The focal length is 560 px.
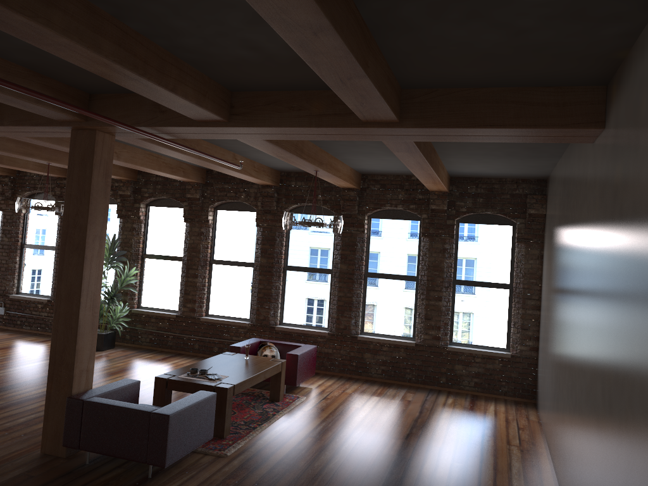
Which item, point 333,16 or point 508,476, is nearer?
point 333,16

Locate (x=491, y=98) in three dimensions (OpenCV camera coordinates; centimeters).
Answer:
(125, -88, 417)

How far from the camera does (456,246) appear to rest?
9.10 meters

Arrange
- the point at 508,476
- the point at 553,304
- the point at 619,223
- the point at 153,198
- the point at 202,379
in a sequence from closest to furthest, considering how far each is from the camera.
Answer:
the point at 619,223, the point at 508,476, the point at 202,379, the point at 553,304, the point at 153,198

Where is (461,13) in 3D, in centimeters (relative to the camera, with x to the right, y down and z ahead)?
(72, -107, 294)

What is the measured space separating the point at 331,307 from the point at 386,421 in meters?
2.80

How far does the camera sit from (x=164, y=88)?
3.85 meters

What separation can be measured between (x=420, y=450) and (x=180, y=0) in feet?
16.7

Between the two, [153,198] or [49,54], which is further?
[153,198]

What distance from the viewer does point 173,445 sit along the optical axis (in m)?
4.87

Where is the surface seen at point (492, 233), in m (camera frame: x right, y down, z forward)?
(2.70, 0.26, 8.99)

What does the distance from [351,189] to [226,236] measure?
2.63 metres

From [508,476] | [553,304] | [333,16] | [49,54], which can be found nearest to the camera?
[333,16]

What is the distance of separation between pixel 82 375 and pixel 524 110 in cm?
458

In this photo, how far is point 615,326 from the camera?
327 centimetres

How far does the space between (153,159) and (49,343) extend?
4264 mm

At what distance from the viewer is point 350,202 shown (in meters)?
9.28

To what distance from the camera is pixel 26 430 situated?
19.1ft

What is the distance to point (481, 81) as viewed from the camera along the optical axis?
405 cm

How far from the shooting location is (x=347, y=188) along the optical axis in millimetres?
9324

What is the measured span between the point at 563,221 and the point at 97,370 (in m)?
6.93

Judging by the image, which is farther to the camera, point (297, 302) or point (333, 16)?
point (297, 302)

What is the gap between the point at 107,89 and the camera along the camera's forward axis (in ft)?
16.5
